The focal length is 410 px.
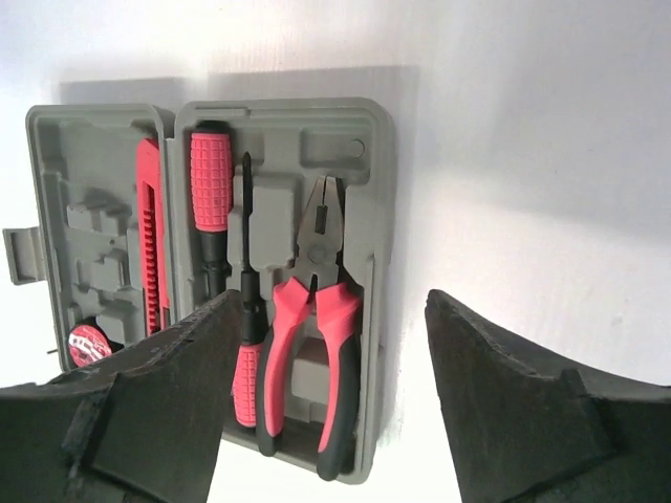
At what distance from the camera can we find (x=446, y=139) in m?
0.19

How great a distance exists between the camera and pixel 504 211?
0.610ft

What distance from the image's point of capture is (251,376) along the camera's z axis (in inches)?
9.28

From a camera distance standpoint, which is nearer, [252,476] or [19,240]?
[252,476]

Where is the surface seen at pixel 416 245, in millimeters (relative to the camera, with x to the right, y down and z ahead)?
(39, -3, 205)

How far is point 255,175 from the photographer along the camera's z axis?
217 mm

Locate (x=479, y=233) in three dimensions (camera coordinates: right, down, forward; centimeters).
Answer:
(6.6, -0.8, 19.2)

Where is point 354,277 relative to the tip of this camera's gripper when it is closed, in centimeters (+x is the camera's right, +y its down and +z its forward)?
(1.0, -0.4, 5.1)

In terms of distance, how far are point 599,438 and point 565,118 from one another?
0.15 meters

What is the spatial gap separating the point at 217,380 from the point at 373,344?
3.99 inches

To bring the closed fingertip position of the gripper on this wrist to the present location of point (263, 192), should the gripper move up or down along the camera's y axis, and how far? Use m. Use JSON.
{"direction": "up", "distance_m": 0.047}

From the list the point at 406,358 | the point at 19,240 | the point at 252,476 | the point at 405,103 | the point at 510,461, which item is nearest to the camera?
the point at 510,461

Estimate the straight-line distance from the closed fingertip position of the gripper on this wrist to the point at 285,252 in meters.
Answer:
0.07

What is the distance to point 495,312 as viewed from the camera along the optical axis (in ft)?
0.65

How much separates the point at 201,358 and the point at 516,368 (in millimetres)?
71

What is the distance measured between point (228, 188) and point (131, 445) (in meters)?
0.17

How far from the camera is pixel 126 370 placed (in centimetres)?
7.7

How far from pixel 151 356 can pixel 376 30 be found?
0.574ft

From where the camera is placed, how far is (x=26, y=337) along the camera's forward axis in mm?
359

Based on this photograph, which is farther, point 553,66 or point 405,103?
point 405,103

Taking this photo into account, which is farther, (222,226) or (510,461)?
(222,226)

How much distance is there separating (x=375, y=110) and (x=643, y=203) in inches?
4.63

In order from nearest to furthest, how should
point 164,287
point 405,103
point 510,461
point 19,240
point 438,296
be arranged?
1. point 510,461
2. point 438,296
3. point 405,103
4. point 164,287
5. point 19,240

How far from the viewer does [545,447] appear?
6.5 cm

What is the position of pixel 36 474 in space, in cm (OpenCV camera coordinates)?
(-3.7, 2.8, 5.0)

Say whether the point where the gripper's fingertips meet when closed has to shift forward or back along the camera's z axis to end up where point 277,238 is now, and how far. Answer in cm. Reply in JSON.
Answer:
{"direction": "forward", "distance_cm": 6.5}

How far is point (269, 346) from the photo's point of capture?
21.8 centimetres
